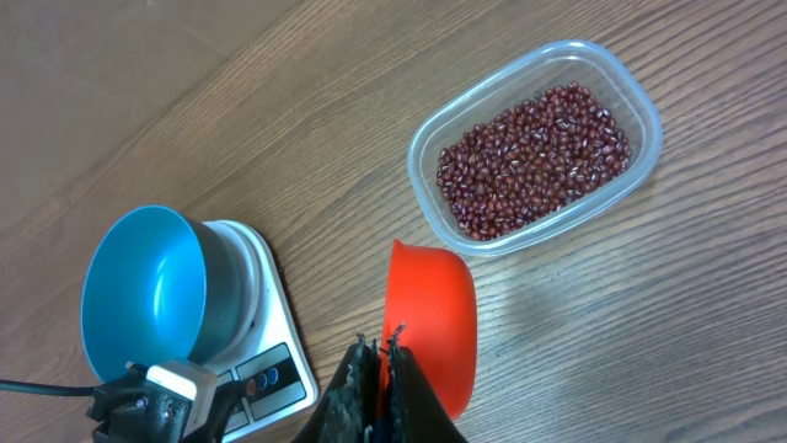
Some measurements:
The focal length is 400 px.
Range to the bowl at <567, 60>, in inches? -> 10.9 inches
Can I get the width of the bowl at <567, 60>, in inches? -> 6.2 inches
